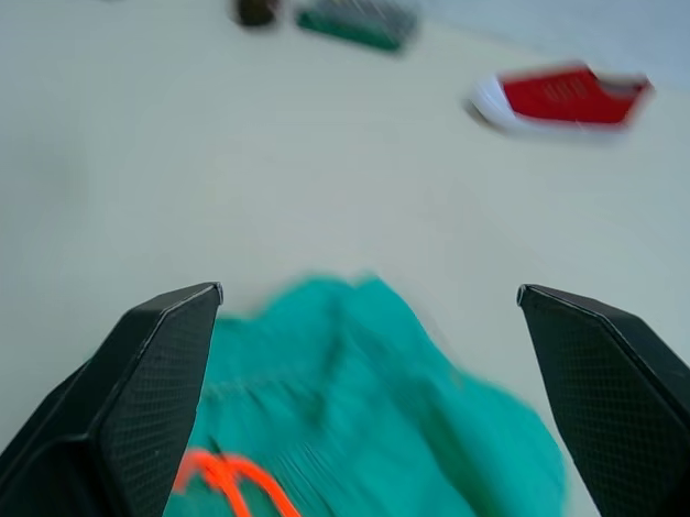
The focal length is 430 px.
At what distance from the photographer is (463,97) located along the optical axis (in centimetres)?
45.5

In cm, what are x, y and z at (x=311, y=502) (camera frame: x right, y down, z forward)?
(-1.4, 10.7, 18.8)

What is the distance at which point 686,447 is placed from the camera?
0.06 metres

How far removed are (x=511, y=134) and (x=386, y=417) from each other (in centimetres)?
32.0

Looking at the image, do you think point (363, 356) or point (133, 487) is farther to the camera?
point (363, 356)

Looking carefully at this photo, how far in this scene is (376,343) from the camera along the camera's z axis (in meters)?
0.24

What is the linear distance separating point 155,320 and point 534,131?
0.43 m

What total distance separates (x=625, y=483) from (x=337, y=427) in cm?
15.8

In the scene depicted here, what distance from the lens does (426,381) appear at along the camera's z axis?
0.22 metres

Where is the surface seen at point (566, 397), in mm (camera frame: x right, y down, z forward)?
(43, 27, 83)

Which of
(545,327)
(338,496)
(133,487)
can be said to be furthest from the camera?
(338,496)

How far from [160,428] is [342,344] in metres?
0.17

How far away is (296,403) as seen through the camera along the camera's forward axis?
0.720 feet

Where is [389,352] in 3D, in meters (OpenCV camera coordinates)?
(0.024, 0.051, 0.233)

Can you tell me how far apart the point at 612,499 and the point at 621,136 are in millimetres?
445

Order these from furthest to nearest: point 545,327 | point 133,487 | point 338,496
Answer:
1. point 338,496
2. point 545,327
3. point 133,487

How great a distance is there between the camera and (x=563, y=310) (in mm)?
84

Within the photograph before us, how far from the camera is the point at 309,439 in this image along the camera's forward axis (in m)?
0.21

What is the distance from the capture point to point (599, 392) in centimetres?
7.2

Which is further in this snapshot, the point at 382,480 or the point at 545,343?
the point at 382,480

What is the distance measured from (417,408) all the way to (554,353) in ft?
0.45

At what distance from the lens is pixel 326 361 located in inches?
9.16

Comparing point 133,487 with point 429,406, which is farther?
point 429,406
